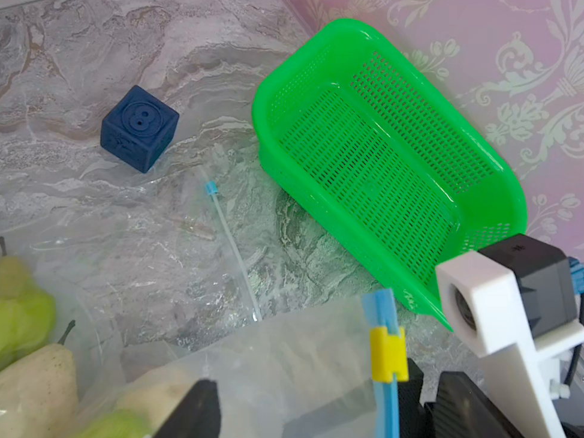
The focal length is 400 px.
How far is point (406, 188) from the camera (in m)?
0.613
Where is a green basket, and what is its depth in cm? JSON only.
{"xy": [376, 154], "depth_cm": 61.0}
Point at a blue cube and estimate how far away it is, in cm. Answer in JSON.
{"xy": [140, 124], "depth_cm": 41.1}
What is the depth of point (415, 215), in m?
0.602
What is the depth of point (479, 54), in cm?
55.6
